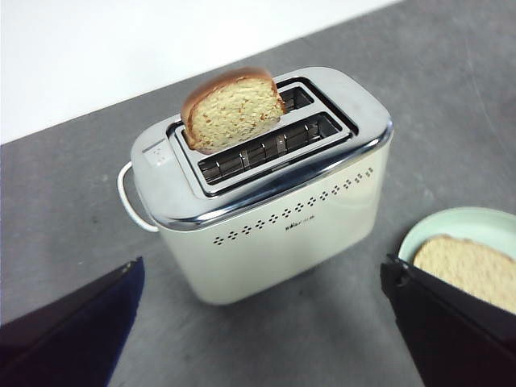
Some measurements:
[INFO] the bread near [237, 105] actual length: 10 cm.
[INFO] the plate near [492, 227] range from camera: 45 cm.
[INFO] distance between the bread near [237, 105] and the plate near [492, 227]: 35 cm.
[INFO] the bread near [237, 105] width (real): 7 cm.
